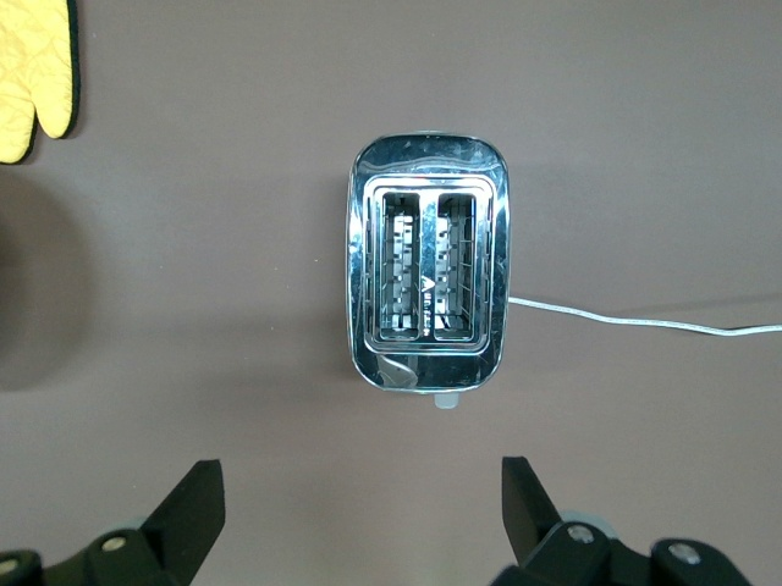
TCP centering move for the toaster @ (429, 286)	Right 4.7 cm; up 3.5 cm
the toaster @ (429, 286) along-axis distance ahead of gripper	28.6 cm
